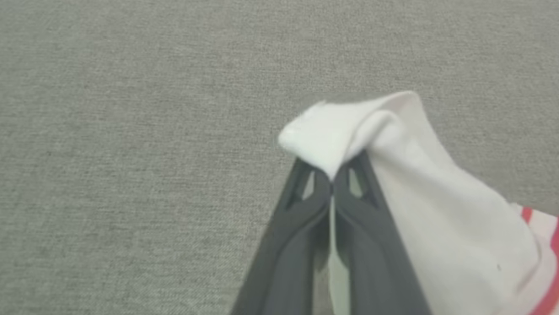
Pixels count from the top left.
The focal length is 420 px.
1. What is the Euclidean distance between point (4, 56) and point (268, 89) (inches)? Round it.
around 6 in
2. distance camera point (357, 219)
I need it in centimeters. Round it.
around 8 cm
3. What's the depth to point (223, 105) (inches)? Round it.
around 9 in
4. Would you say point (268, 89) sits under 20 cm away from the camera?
no
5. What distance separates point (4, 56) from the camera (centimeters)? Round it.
around 27 cm
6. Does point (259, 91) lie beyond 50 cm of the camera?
no
